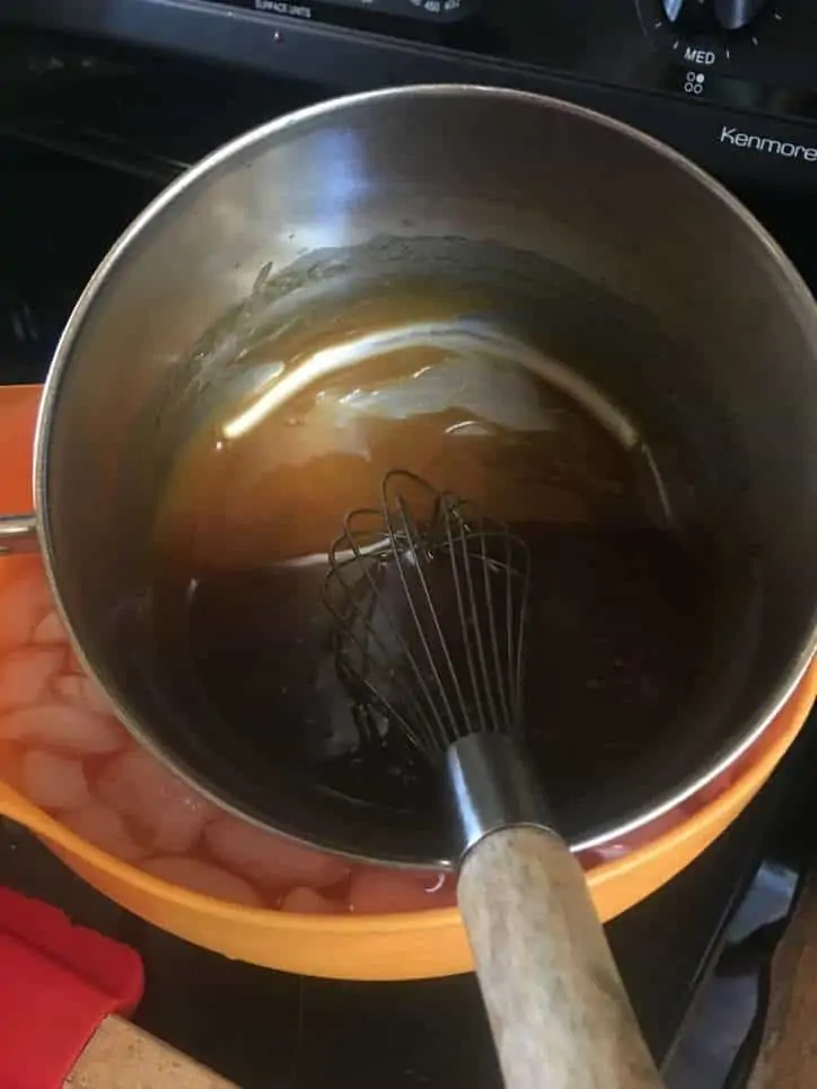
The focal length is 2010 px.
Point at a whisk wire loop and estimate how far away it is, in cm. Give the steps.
Location: (430, 614)
Edge pixels: (398, 470), (455, 738)
Apparent size = sqrt((455 - 398)^2 + (738 - 470)^2) = 274 px
Actual size ≈ 8.8 cm
Distance from the camera = focal length * actual size / apparent size = 2010 * 8.8 / 274 = 64.6 cm
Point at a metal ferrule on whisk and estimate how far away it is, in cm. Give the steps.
Location: (491, 789)
Edge pixels: (476, 732), (502, 827)
Apparent size = sqrt((502 - 476)^2 + (827 - 732)^2) = 98 px
Actual size ≈ 2.5 cm
Distance from the camera = focal length * actual size / apparent size = 2010 * 2.5 / 98 = 51.3 cm
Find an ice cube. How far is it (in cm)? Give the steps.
Location: (271, 857)
Edge pixels: (204, 835), (343, 879)
Apparent size = sqrt((343 - 204)^2 + (879 - 835)^2) = 146 px
Actual size ≈ 4.3 cm
Distance from the camera = focal length * actual size / apparent size = 2010 * 4.3 / 146 = 59.2 cm
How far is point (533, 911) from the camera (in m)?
0.478
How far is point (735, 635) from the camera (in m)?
0.609
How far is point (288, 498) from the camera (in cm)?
68.9
